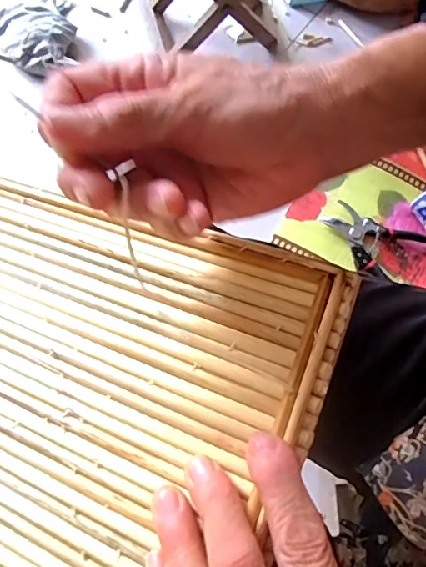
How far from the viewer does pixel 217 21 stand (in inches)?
32.20

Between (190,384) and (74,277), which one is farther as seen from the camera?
(74,277)

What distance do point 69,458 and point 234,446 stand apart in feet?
0.28

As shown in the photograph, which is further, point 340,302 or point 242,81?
point 340,302

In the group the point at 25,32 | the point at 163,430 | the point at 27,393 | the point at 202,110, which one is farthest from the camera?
the point at 25,32

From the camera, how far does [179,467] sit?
248 millimetres

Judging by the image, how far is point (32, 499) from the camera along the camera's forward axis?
0.27 m

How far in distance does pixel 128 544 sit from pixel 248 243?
0.15 m

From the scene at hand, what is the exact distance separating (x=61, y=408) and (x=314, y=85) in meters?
0.20

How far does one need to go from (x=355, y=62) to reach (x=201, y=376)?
16.3 centimetres

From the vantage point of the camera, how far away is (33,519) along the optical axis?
0.26 meters

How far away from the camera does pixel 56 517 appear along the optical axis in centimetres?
26.1

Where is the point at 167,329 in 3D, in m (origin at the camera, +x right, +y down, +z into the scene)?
(-0.023, 0.023, 0.275)

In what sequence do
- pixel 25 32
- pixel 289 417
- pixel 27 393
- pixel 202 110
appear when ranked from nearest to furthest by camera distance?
1. pixel 202 110
2. pixel 289 417
3. pixel 27 393
4. pixel 25 32

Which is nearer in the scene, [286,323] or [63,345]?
[286,323]

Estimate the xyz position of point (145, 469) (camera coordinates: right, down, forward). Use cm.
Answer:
(-3.0, 8.6, 25.5)

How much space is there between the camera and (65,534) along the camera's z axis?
256 mm

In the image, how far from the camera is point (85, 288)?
30.3cm

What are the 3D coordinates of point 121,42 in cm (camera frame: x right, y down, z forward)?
(-15.7, -41.9, 90.8)

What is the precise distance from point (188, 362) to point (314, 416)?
0.07 m

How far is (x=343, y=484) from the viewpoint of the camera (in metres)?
0.40

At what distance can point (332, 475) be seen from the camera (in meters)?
0.41
